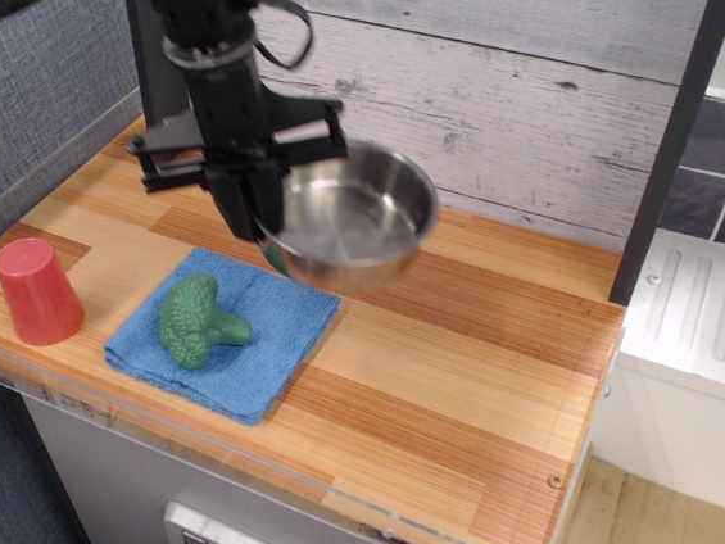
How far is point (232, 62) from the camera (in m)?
0.319
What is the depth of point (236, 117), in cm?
34.8
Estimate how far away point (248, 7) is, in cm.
31.5
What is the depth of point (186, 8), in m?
0.308
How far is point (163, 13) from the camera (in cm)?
31.3
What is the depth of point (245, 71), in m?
0.331
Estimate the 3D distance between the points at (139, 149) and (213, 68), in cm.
6.3
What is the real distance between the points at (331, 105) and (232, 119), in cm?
4.6
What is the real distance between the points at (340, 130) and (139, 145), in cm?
9.5
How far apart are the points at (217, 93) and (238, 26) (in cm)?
3.0
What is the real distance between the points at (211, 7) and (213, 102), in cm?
4.5
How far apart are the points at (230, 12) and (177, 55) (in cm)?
2.8
